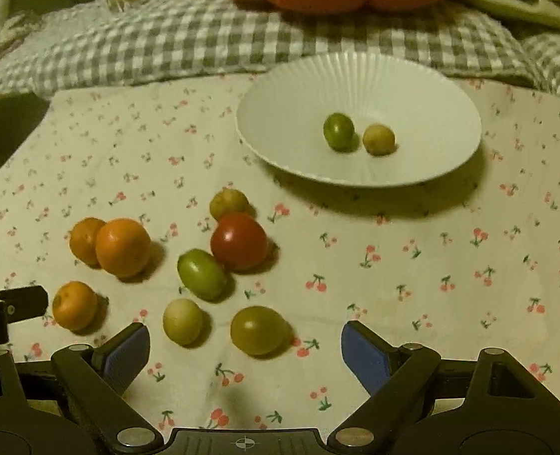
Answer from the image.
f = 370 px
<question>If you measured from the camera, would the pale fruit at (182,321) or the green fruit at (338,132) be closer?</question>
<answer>pale fruit</answer>
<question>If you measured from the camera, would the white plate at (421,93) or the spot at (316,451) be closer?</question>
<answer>spot at (316,451)</answer>
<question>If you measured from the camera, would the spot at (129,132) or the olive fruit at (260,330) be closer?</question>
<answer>olive fruit at (260,330)</answer>
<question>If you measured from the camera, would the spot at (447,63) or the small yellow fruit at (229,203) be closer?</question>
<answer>small yellow fruit at (229,203)</answer>
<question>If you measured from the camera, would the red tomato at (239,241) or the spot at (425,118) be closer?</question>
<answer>red tomato at (239,241)</answer>
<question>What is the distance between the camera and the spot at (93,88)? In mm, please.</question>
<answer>466</answer>
